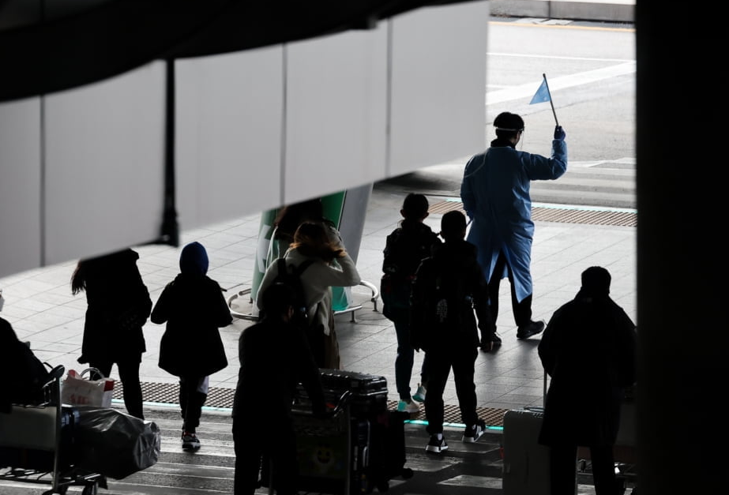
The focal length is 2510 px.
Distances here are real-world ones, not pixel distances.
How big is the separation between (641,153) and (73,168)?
4.66 m

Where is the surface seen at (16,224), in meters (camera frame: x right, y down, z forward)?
(-1.05, -0.07, 7.58)

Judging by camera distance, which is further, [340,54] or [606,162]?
[606,162]

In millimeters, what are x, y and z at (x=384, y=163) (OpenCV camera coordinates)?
(99, -419, 12553)

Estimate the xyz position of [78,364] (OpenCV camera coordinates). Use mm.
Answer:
(-2463, 1007, 21569)

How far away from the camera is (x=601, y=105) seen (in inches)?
1770

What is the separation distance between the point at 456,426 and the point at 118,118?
9610mm

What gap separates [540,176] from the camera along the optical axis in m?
21.0

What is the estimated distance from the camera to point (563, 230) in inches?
1202

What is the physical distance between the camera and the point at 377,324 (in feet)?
78.6

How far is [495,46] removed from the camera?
55.4 m

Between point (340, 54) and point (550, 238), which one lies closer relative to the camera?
point (340, 54)

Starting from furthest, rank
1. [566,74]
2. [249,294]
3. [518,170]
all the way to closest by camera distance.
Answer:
[566,74]
[249,294]
[518,170]

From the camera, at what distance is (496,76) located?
4819 centimetres

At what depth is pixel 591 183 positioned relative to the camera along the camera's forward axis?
35841mm

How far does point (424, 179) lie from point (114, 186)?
27.5 m

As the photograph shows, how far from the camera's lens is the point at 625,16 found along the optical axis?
148 ft

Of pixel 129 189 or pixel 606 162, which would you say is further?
pixel 606 162

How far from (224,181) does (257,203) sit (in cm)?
55

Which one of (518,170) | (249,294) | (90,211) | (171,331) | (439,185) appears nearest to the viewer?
(90,211)

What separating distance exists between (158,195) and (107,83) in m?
1.67

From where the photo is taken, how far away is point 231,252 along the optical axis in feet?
97.5

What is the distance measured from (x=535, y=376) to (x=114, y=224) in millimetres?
11070
